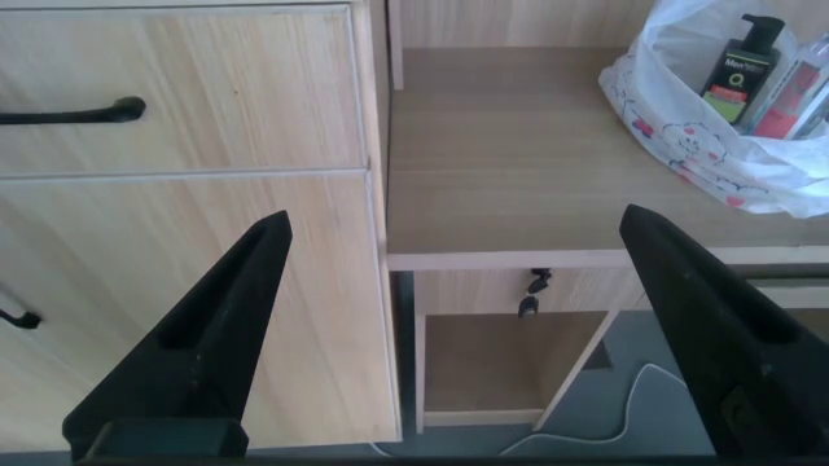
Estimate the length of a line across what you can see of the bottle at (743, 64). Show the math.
Real span ~ 6.3 cm
Endpoints: (722, 52), (767, 78)
Span in the image = sqrt((767 - 722)**2 + (78 - 52)**2) = 52 px
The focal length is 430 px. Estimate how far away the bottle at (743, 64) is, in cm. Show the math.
Depth = focal length * real span / span in the image = 430 * 6.3 / 52 = 52.1 cm
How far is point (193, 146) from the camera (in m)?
0.333
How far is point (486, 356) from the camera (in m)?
0.976
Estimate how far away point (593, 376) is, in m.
1.079
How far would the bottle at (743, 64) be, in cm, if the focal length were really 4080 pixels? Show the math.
Depth = focal length * real span / span in the image = 4080 * 6.3 / 52 = 494.3 cm
